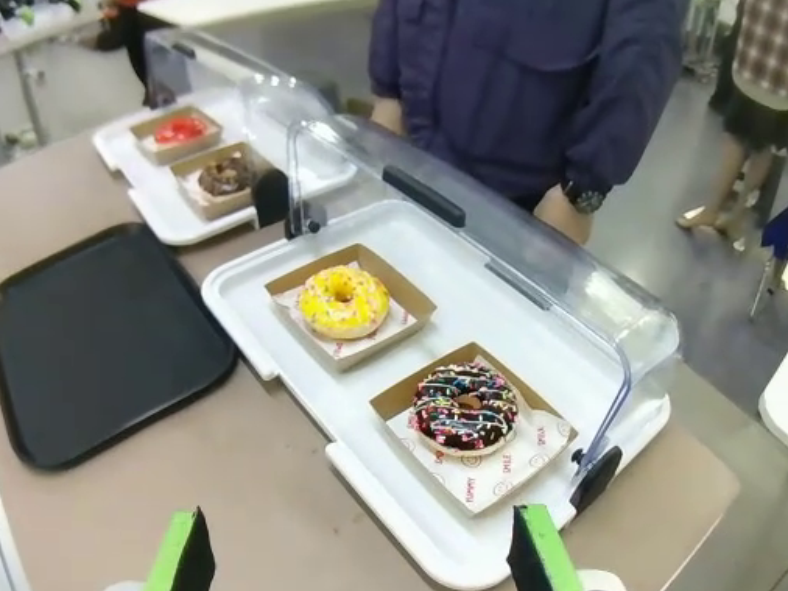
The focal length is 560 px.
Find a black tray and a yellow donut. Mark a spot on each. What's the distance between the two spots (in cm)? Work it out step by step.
Black tray: at (106, 342), depth ≈ 57.4 cm
Yellow donut: at (341, 303), depth ≈ 60.0 cm
Offset across the image ≈ 26.9 cm
Depth offset = 60.0 − 57.4 = 2.6 cm
Total distance = √(offset across the image² + depth offset²) = √(26.9² + 2.6²) = 27.0 cm
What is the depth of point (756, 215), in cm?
227.0
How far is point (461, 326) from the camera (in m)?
0.61
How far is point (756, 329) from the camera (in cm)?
188.7
